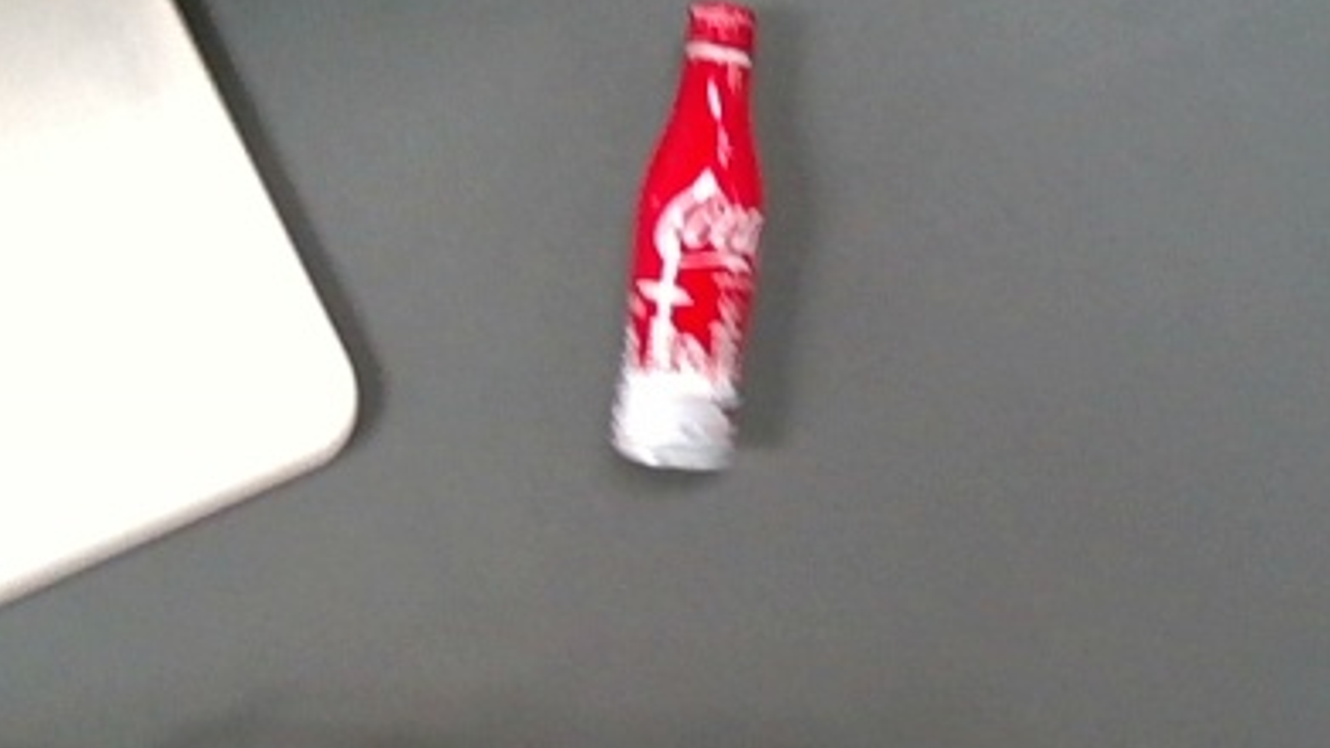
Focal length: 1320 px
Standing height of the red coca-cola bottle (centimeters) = 5
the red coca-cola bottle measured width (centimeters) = 5
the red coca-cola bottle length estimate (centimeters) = 19
